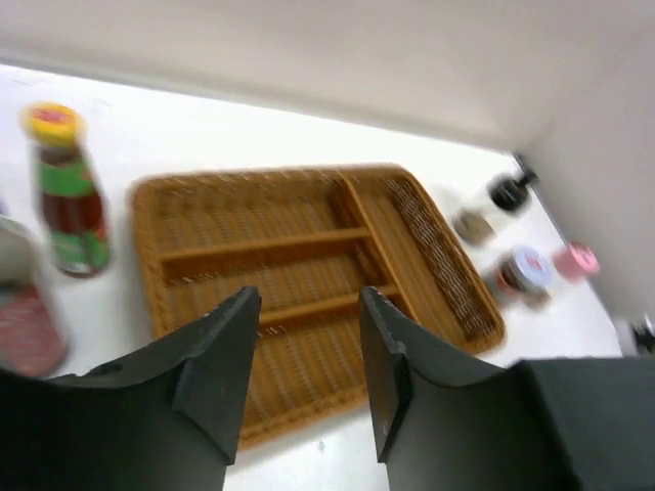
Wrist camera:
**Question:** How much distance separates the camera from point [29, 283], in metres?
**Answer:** approximately 0.253 m

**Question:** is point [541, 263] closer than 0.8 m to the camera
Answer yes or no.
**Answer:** yes

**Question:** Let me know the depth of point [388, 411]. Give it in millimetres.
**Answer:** approximately 94 mm

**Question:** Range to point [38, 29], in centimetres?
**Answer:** approximately 53.1 cm

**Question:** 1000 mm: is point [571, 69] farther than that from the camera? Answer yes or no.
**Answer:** no

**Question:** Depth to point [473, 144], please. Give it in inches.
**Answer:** approximately 33.3 in

